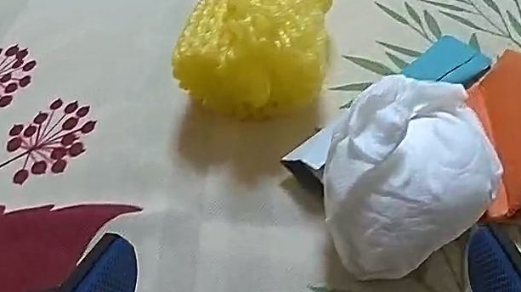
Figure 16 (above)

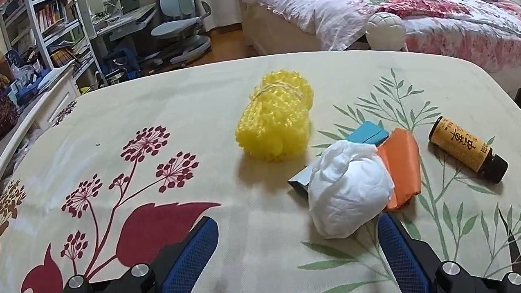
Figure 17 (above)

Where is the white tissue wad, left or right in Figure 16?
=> right
